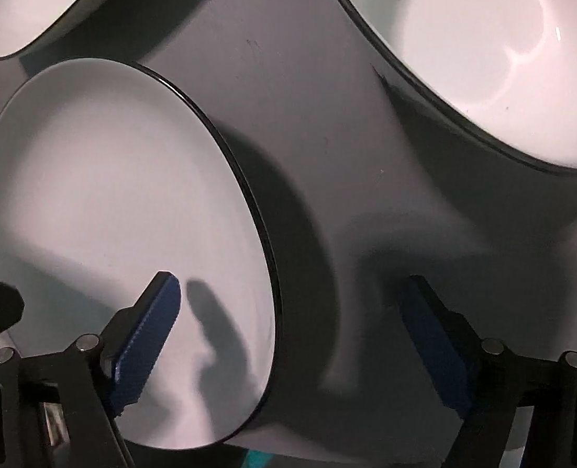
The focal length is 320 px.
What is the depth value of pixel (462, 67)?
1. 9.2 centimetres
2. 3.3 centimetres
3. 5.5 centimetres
1. 9.2 centimetres
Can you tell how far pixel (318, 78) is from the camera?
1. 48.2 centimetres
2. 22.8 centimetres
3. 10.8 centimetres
3. 10.8 centimetres
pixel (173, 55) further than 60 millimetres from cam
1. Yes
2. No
1. Yes
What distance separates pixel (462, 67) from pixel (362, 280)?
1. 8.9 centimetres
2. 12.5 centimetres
1. 8.9 centimetres
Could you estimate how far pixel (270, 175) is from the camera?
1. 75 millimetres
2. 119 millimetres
2. 119 millimetres
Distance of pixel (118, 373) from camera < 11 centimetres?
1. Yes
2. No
1. Yes
